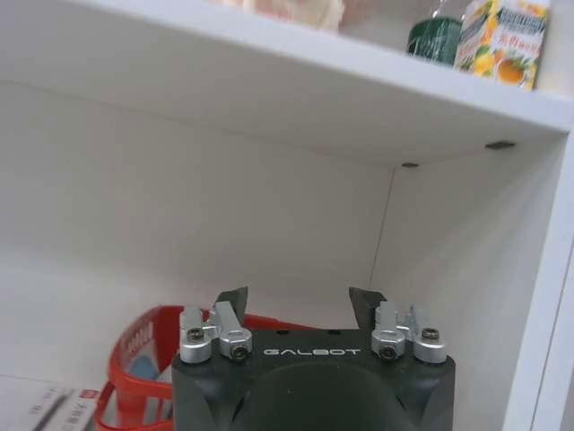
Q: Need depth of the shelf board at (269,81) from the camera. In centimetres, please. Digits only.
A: 22
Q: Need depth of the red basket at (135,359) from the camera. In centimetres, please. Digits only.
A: 33
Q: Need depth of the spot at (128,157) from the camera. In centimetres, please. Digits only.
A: 40
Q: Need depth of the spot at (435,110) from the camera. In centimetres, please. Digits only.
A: 21
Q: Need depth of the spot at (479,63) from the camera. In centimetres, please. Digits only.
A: 23
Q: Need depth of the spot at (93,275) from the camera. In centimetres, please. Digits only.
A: 40
